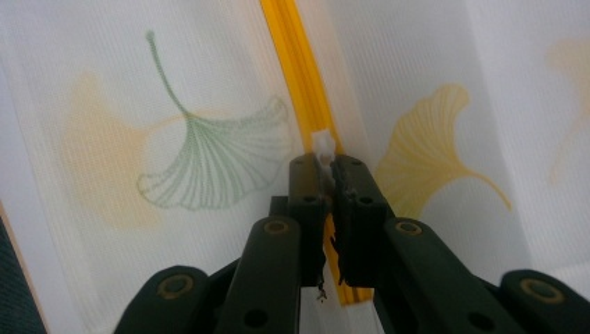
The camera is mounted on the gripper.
Would you say the point at 291,224 or the point at 323,105 is farther from the camera? Reply in plain English. That would be the point at 323,105.
What's the depth to the point at 308,100? Reply in plain English. Depth: 11.9 centimetres.
Quick one: depth of the point at 444,56? Reply in plain English. The camera is 12.0 centimetres from the point at 444,56.
Checking: how far is the point at 514,70 from my camera right now? Reply in plain English. 12.3 centimetres, roughly.
Is it the point at 359,64 or the point at 191,280 that's farther from the camera? Reply in plain English. The point at 359,64 is more distant.
